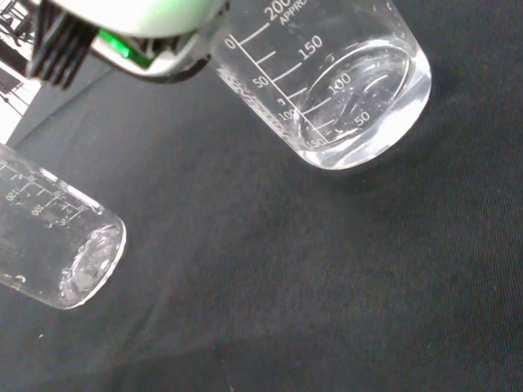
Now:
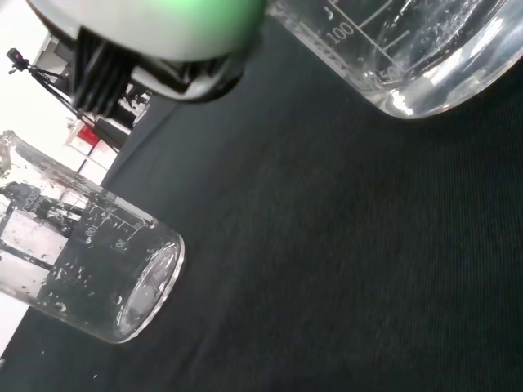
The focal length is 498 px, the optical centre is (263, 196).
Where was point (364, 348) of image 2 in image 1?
[281, 321]
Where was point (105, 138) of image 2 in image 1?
out of view
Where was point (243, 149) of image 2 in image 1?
[179, 148]
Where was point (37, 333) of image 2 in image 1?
out of view
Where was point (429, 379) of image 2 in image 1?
[319, 341]
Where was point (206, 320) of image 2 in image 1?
[154, 294]
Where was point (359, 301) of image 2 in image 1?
[278, 290]
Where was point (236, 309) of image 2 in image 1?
[182, 288]
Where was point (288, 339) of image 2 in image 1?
[226, 312]
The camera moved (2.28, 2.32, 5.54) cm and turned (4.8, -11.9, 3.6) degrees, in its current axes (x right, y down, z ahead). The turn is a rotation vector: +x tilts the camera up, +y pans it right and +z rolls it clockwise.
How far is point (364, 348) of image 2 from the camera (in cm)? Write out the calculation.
In image 1: (281, 321)
Lens distortion: small
With the camera's turn undone = (281, 321) rotated by (-4.8, 11.9, -3.6) degrees = (399, 366)
Parallax in x = 399 − 364 = 35 px
Pixels from centre = 399 − 263 = 136 px
Depth = (focal length × move right − pixels from centre × move ahead) ÷ parallax = (498 × 2.28 − 136 × 5.54) ÷ 35 = (1135.44 − 753.44) ÷ 35 = 382 ÷ 35 = 10.9 cm
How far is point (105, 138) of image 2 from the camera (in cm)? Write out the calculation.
In image 1: out of view, so can't triangulate
Depth by eye ≈ 276.6 cm
